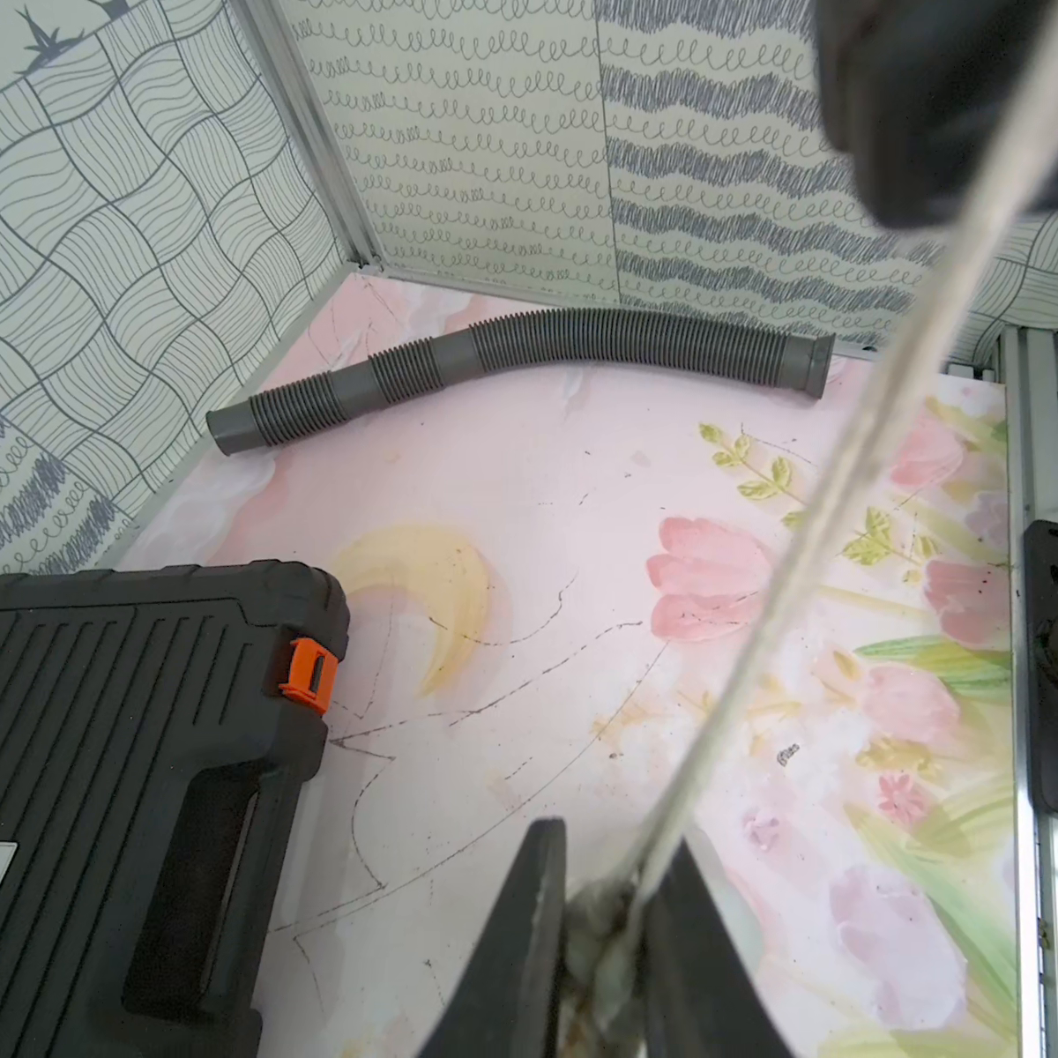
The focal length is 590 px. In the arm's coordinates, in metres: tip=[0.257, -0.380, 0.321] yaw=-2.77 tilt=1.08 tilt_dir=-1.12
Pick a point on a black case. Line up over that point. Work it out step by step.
Black case: at (87, 725)
Going straight down, the gripper lands at: (676, 924)
Error right in the picture ≈ -0.347 m
Error up in the picture ≈ 0.095 m
Picture right, in the arm's axes = (cos(yaw), sin(yaw)) = (cos(-2.77), sin(-2.77)) = (-0.932, -0.363)
Picture up, in the arm's axes = (-sin(yaw), cos(yaw)) = (0.363, -0.932)
Move = error right × picture right + error up × picture up = -0.347 × (-0.932, -0.363) + 0.095 × (0.363, -0.932) = (0.358, 0.037) m
Goal = tip + move = (0.257, -0.380) + (0.358, 0.037) = (0.615, -0.343) m
Length of the move = √(0.358² + 0.037²) = 0.360 m
Lined up already (within 0.02 m)? 0.360 ≥ 0.02, so no
